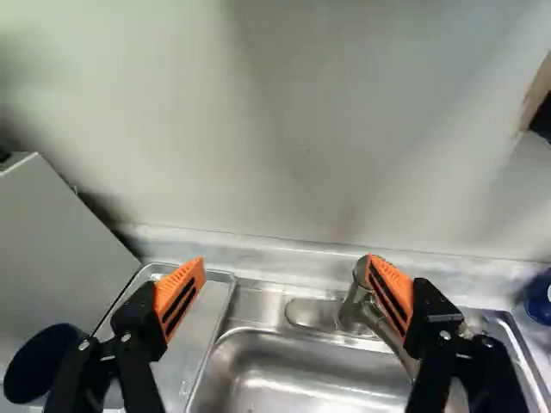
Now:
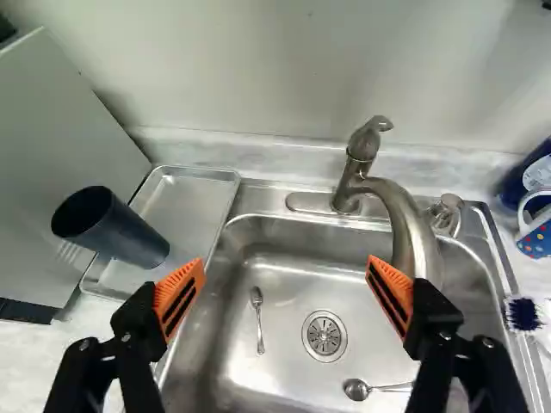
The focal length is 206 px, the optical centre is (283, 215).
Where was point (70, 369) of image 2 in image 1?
on the gripper
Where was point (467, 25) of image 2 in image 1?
[471, 160]
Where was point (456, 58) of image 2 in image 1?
[460, 186]
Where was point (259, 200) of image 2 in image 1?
[255, 308]
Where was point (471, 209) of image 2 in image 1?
[495, 322]
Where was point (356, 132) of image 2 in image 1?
[363, 262]
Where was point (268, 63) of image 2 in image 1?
[267, 183]
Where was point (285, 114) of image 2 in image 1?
[284, 222]
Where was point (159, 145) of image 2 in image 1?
[152, 243]
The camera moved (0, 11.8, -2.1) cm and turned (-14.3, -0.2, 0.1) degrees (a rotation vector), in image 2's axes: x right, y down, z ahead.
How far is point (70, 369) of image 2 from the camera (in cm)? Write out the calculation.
Same point in image 1: it moves with the camera, so can't triangulate
Depth ≈ 8.8 cm
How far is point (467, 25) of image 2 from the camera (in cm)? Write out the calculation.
Same point in image 1: (471, 160)
Lens distortion: too large to triangulate
Depth ≈ 25.7 cm
